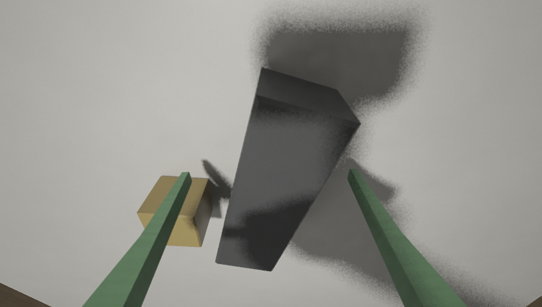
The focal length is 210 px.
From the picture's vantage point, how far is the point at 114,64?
9.3 centimetres

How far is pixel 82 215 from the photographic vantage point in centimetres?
15.7

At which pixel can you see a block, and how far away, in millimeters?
[282,166], 79 millimeters

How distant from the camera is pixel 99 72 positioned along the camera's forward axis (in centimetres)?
9.5

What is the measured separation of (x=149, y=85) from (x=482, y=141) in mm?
175

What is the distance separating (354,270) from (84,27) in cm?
25.6

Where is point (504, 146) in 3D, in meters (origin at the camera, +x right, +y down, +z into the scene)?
(0.129, -0.004, 0.115)

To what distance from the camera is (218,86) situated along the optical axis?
3.85 inches

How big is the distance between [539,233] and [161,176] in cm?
28.4

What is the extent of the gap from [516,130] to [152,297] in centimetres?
35.5

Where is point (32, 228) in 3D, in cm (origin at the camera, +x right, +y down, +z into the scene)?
(-19.3, 6.1, 16.8)

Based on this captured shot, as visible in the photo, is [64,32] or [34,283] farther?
[34,283]

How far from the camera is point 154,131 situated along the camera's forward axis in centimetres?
11.3

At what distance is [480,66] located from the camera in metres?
0.091

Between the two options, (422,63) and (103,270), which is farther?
(103,270)

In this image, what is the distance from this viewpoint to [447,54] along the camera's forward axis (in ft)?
0.289

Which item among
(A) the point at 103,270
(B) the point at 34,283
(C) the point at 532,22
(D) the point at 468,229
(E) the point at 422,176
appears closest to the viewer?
(C) the point at 532,22

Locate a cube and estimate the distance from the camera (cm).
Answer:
(189,214), 10.9 cm

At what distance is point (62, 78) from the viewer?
0.317ft
